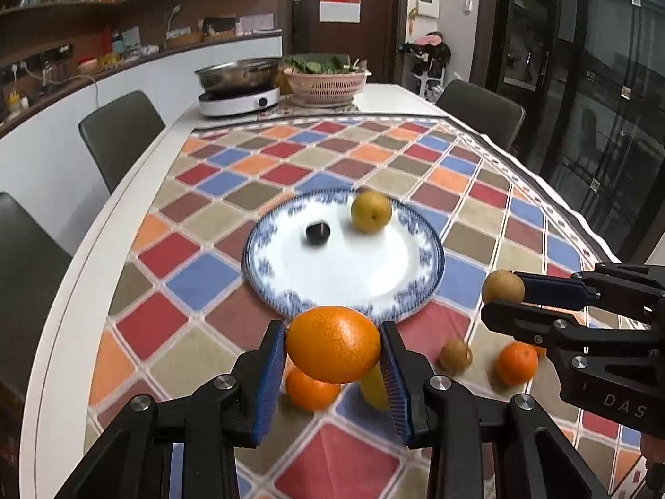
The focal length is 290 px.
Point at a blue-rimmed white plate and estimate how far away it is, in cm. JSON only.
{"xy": [386, 273], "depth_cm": 29.9}
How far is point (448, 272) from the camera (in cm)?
30.6
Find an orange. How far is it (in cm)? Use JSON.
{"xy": [333, 344], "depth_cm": 9.6}
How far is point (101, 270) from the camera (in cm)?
29.7
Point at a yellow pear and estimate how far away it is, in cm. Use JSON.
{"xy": [370, 209], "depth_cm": 32.2}
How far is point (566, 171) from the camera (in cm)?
110.0
